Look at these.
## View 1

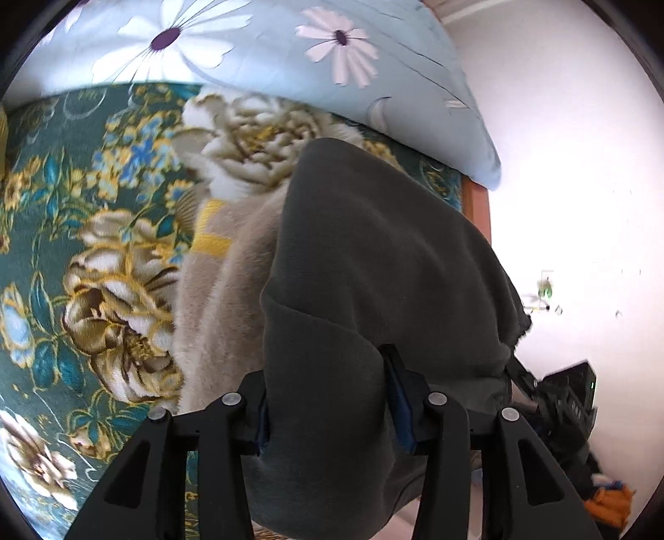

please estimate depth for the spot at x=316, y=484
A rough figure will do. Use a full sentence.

Relative to the camera, the spot at x=316, y=484 sits at a depth of 77 mm.

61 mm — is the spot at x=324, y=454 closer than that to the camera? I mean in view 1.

no

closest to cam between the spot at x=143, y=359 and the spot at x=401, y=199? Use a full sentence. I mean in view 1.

The spot at x=143, y=359 and the spot at x=401, y=199 differ in depth, and the closer of them is the spot at x=401, y=199.

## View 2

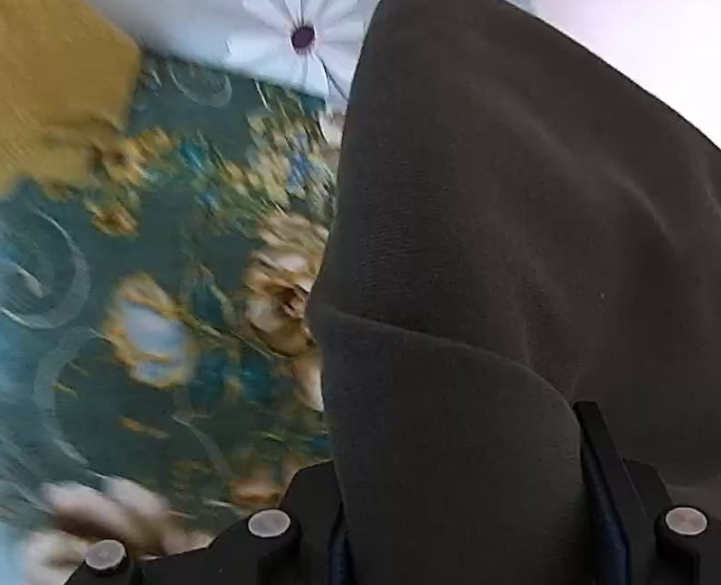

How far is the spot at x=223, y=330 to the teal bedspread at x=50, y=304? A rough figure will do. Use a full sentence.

The vector from the spot at x=223, y=330 to the teal bedspread at x=50, y=304 has a length of 149 mm.

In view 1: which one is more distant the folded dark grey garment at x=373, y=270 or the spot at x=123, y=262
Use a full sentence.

Of the folded dark grey garment at x=373, y=270 and the spot at x=123, y=262, the more distant from the viewpoint is the spot at x=123, y=262.

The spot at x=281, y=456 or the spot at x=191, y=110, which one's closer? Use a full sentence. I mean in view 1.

Of the spot at x=191, y=110 and the spot at x=281, y=456, the shallower in depth is the spot at x=281, y=456.

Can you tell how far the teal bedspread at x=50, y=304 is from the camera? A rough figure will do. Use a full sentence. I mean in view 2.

The teal bedspread at x=50, y=304 appears at a camera distance of 370 mm.

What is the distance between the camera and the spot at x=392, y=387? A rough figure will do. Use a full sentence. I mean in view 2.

Looking through the camera, the spot at x=392, y=387 is about 91 mm away.

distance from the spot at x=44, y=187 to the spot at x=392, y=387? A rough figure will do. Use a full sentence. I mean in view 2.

Measured in 3D, the distance from the spot at x=44, y=187 to the spot at x=392, y=387 is 406 mm.

